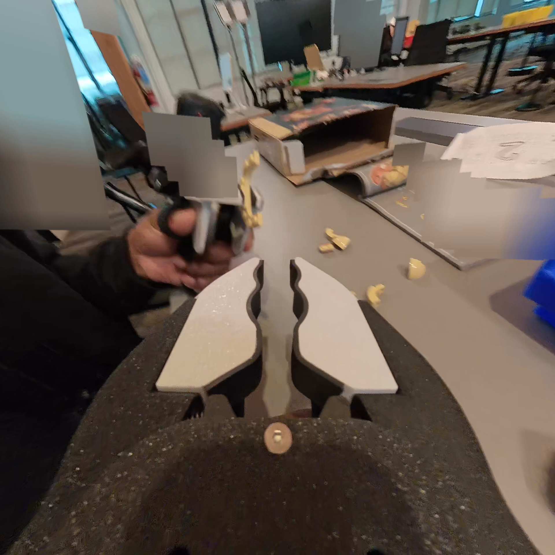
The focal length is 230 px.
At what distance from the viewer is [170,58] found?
4.740 m

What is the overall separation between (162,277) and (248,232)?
0.408 feet

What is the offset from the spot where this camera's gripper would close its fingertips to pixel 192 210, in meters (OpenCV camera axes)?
(-0.067, -0.044, 0.039)

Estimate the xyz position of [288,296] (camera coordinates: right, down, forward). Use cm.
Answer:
(1.2, 2.1, 25.5)

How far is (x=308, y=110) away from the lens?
601mm

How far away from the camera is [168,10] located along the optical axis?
4355mm

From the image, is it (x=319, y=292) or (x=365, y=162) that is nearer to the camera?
(x=319, y=292)

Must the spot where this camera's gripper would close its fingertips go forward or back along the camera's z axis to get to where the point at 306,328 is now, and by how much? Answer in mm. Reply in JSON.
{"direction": "back", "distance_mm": 63}

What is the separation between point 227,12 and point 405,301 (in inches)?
199.39

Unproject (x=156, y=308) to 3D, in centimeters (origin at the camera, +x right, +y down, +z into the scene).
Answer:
(-18.1, 4.6, 34.8)

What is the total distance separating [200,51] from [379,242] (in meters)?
6.639

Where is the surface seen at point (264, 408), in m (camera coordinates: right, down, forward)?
(-0.010, 0.100, 0.178)

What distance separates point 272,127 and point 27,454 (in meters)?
0.613

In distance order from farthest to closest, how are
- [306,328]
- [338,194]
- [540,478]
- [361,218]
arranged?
[338,194] → [361,218] → [540,478] → [306,328]

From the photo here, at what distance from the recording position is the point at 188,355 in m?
0.071

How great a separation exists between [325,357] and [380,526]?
3.7 cm

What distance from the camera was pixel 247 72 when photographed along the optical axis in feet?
14.904

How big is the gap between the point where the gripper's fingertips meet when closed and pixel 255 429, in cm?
10.3

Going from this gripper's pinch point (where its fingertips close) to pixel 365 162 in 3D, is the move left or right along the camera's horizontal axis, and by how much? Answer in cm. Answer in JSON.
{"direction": "right", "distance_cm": 17.1}

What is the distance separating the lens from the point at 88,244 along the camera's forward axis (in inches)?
96.21

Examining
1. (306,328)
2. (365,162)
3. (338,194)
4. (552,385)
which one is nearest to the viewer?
(306,328)

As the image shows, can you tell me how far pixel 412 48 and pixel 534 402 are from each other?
367.5 centimetres

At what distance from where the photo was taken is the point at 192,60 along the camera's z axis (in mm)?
4836

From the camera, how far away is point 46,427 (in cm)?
16.1

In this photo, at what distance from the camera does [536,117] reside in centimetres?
260.3

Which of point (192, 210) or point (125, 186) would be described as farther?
point (125, 186)
